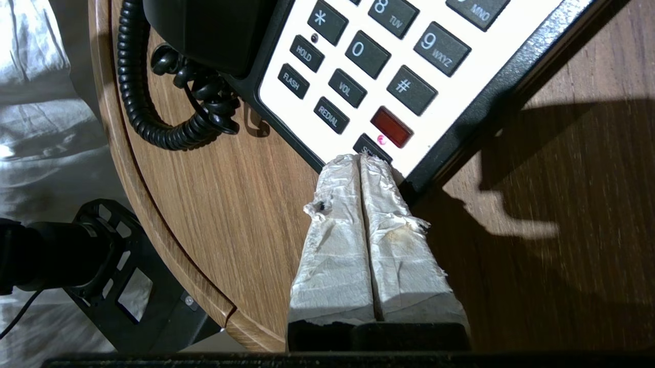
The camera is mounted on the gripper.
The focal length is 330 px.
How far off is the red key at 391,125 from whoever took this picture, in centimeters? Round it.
~11 centimeters
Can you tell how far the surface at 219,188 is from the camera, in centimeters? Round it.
~21 centimeters
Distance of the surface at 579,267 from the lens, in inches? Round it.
~5 inches
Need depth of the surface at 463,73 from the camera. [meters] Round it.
~0.10 meters
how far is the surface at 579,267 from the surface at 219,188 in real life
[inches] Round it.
~7 inches
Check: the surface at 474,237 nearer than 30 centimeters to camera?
Yes
